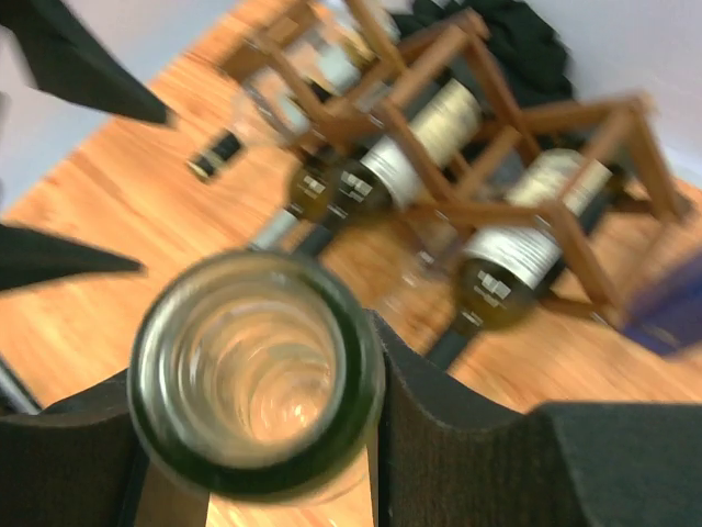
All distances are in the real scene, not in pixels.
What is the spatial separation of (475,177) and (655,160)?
13.3cm

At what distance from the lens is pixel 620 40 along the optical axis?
55.1cm

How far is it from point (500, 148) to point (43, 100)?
636 mm

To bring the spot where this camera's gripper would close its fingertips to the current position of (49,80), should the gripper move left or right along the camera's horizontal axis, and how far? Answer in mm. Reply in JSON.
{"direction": "left", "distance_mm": 139}

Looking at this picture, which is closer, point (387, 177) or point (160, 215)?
point (387, 177)

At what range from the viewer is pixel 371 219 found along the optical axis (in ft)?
1.409

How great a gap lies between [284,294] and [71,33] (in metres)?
0.206

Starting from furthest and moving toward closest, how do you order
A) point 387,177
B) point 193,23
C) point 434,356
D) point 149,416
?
1. point 193,23
2. point 387,177
3. point 434,356
4. point 149,416

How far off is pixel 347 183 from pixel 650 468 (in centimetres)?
40.1

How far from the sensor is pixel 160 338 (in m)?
0.076

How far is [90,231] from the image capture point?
628 millimetres

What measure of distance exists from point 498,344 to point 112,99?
450mm

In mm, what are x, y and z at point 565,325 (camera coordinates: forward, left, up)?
(541, -236, -68)

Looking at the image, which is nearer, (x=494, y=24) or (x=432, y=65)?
(x=432, y=65)

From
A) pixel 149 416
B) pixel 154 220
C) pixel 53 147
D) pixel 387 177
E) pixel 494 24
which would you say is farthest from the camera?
pixel 53 147

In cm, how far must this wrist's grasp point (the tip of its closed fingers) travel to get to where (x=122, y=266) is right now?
12.8

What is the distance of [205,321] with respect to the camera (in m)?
0.080

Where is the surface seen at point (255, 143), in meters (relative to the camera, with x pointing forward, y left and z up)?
(0.481, 0.100, 0.125)

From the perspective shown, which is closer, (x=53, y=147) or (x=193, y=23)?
(x=53, y=147)

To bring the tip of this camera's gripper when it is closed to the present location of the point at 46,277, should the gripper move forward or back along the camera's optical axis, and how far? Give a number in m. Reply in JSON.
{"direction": "forward", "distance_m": 0.070}

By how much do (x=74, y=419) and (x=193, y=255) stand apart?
57.2 centimetres

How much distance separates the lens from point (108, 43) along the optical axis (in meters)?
0.685

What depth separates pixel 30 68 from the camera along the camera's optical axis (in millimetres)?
224

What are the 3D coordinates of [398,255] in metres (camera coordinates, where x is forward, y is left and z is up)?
(0.587, -0.057, 0.010)

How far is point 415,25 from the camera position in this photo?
0.623m

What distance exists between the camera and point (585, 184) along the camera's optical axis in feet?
1.276

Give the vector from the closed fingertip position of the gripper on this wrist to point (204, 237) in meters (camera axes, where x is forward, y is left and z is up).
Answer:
(0.465, 0.177, 0.053)
